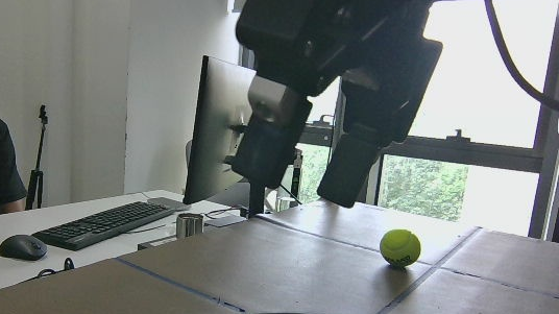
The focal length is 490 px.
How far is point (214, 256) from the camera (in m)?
0.835
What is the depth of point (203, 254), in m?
0.844
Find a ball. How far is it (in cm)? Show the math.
Position in the image: (399, 245)
Edges: (380, 248), (420, 248)
Size in the image = 420 - 380 = 40 px
Actual size ≈ 6.7 cm
Depth = focal length * actual size / size in the image = 490 * 6.7 / 40 = 82.1 cm
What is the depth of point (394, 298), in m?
0.708
